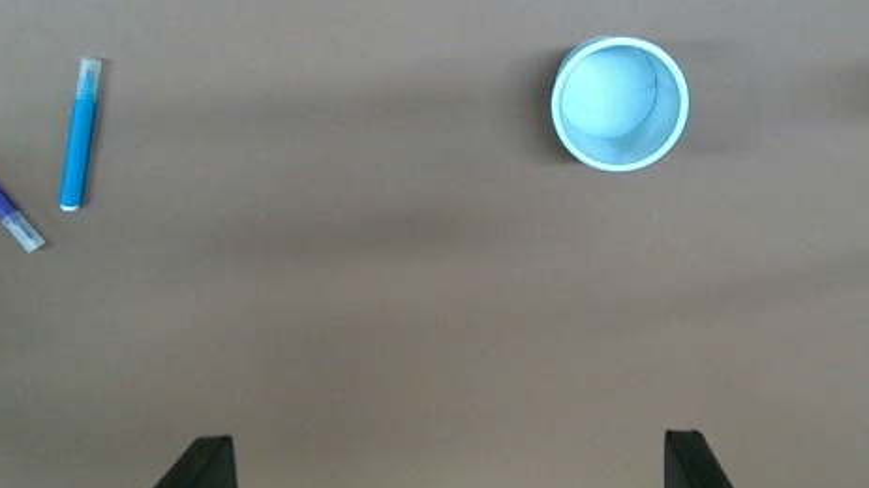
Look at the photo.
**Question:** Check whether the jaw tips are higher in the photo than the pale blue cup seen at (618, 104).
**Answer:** no

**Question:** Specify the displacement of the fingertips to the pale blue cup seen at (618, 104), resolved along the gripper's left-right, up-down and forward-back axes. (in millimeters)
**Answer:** right 108 mm / up 72 mm / forward 421 mm

